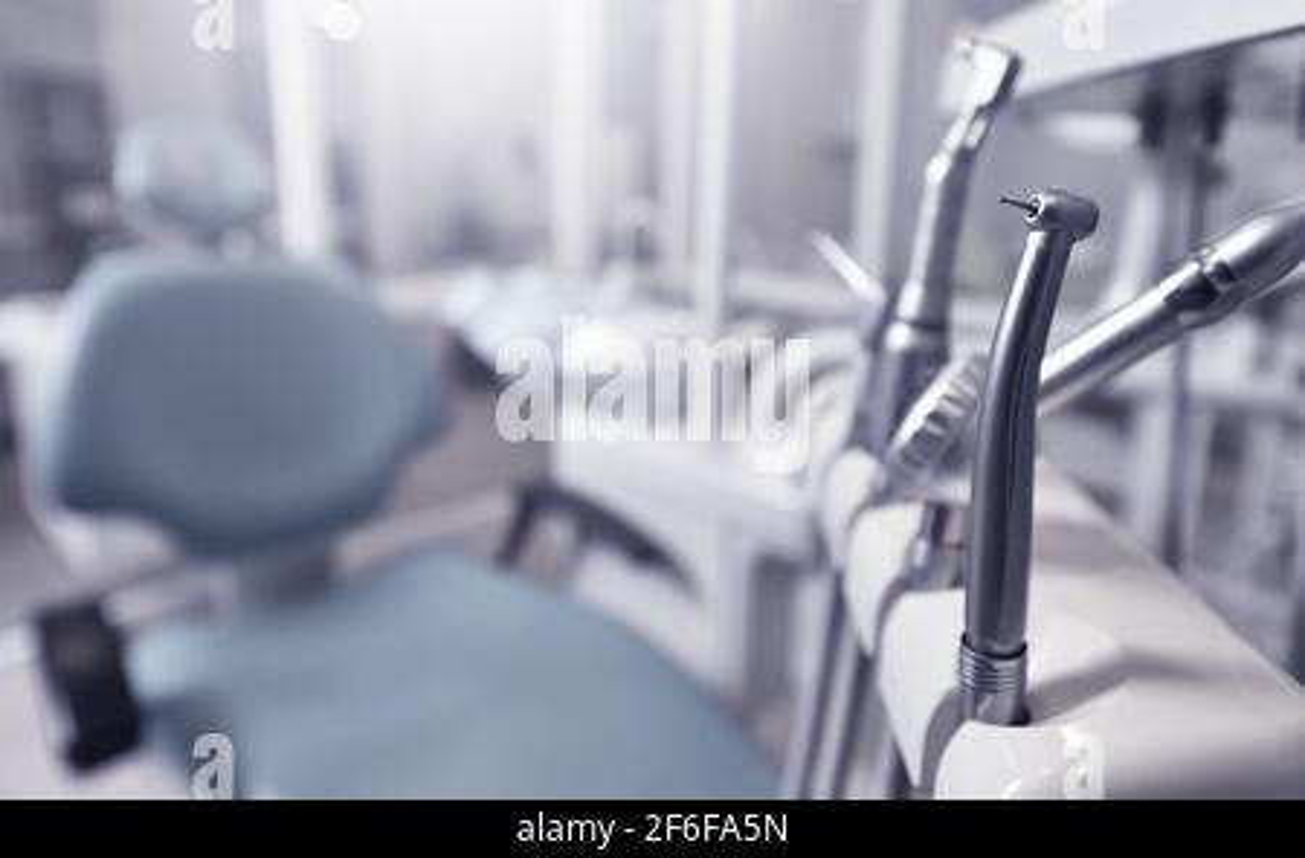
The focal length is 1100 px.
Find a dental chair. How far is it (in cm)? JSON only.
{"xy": [305, 642], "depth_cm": 136.3}
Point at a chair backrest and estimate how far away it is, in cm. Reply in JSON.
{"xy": [230, 401], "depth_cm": 141.5}
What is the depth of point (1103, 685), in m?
0.558
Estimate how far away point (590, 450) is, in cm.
148.0
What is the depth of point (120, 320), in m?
1.277
